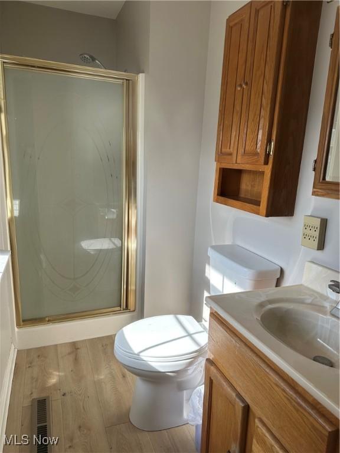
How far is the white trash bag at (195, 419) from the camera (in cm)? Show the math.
Edge pixels: (201, 385), (197, 452)
Real size ≈ 33.4 cm
Apparent size = √((201 − 197)² + (452 − 385)²) = 67 px
Focal length ≈ 320 px
Distance from the camera = focal length × real size / apparent size = 320 × 33.4 / 67 = 159.5 cm
